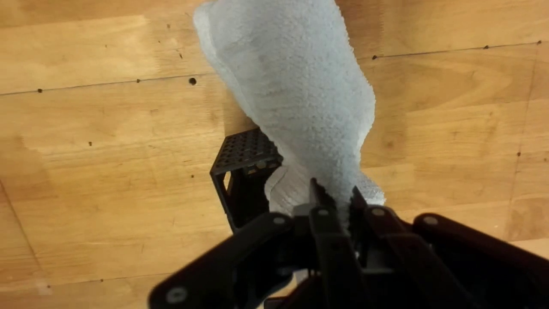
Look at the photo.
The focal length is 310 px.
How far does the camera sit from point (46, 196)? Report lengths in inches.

18.2

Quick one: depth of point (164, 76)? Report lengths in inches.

16.0

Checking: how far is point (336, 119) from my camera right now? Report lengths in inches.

6.1

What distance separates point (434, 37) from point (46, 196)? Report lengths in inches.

22.9

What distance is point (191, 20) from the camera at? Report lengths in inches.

15.2

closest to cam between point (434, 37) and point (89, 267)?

point (434, 37)

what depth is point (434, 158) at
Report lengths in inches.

18.0

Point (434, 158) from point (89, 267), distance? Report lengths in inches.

22.0

